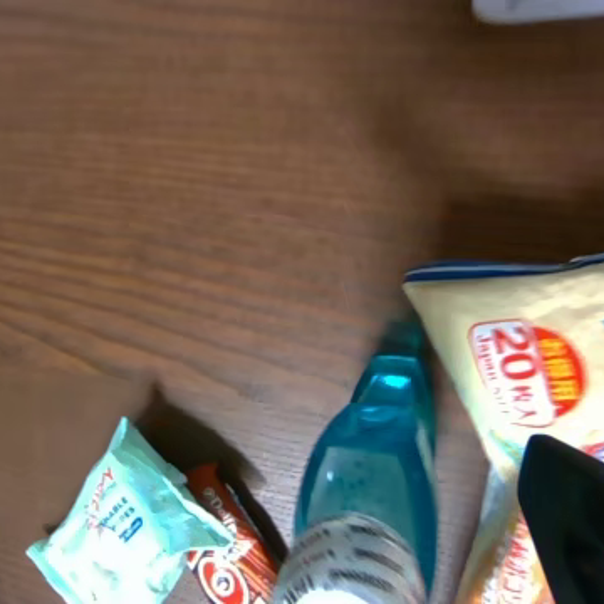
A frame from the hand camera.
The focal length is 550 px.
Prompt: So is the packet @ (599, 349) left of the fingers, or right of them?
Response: right

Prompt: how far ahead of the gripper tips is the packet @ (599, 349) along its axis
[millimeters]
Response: 88

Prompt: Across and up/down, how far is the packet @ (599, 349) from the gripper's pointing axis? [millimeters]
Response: 124 to the right, then 20 down

